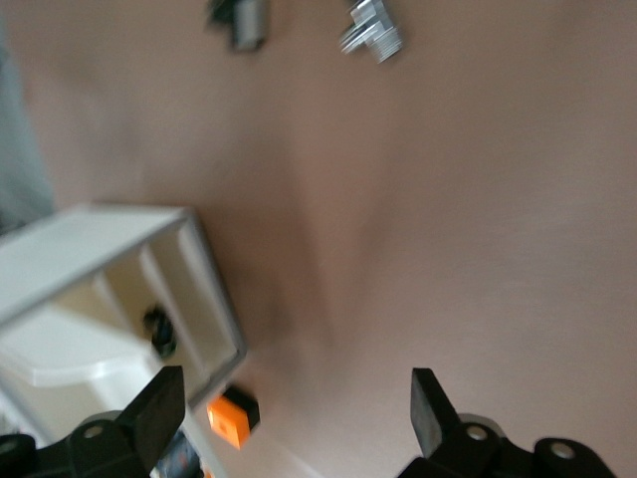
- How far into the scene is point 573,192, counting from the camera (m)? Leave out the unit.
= 0.285
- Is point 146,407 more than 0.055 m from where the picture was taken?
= Yes.
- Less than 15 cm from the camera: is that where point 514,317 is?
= No.
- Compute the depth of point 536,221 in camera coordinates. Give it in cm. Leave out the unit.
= 30.8
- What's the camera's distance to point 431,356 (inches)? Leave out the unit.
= 17.3
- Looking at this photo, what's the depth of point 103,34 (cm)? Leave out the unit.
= 49.1
